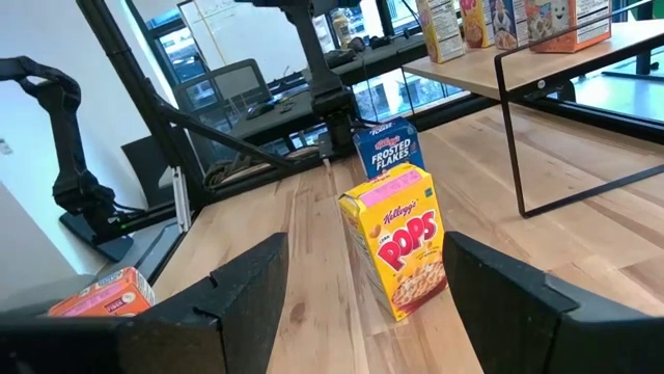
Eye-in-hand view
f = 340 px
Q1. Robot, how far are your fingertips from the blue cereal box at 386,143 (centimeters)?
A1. Around 32.0 centimeters

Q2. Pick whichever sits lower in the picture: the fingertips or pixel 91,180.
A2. The fingertips

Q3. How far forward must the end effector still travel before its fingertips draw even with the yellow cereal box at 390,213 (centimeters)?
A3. Around 15.2 centimeters

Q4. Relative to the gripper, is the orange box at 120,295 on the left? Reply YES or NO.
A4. YES

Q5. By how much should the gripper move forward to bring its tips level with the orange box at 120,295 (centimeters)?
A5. Around 13.3 centimeters

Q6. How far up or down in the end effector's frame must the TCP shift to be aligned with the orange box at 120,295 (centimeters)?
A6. 12.6 centimeters down

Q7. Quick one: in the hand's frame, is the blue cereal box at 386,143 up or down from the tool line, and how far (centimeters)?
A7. 4.0 centimeters down

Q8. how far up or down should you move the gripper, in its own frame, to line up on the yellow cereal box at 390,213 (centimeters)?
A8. 5.9 centimeters down

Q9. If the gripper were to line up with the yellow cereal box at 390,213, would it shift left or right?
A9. Right

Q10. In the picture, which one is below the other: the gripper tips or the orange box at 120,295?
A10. The orange box at 120,295

